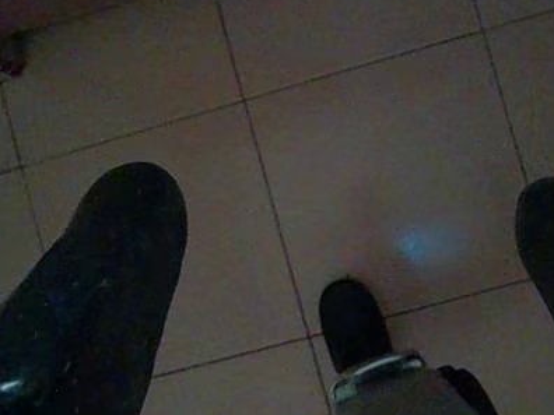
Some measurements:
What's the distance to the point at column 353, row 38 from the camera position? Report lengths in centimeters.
64.3
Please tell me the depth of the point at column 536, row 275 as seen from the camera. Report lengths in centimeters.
9.6
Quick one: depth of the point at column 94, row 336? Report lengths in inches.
2.6
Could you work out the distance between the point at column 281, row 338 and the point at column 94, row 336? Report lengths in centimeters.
62.5
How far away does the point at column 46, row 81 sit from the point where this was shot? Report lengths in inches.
27.2
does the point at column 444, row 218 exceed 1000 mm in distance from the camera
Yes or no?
No
